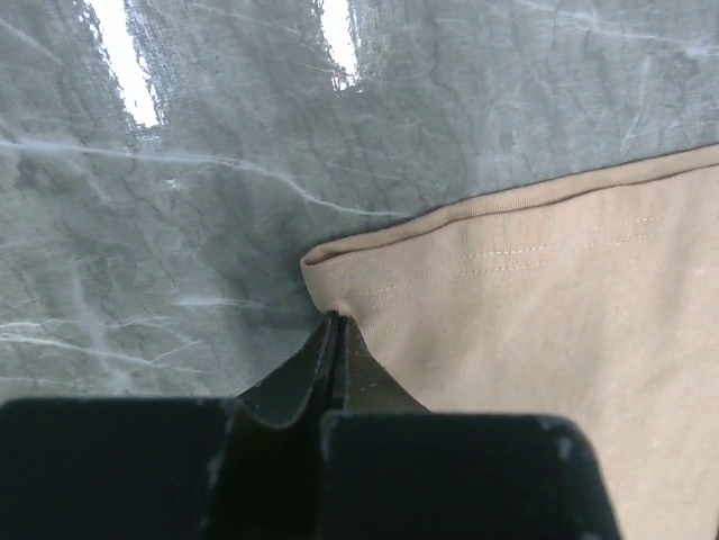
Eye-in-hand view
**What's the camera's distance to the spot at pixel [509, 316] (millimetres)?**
165

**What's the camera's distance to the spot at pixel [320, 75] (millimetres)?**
119

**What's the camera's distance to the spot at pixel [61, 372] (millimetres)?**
139

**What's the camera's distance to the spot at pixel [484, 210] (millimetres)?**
146

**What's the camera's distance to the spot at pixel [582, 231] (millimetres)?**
157

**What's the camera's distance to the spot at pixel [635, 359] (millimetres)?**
194

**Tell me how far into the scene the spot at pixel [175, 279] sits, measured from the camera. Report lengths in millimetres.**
134

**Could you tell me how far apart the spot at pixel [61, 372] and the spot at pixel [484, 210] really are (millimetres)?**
147

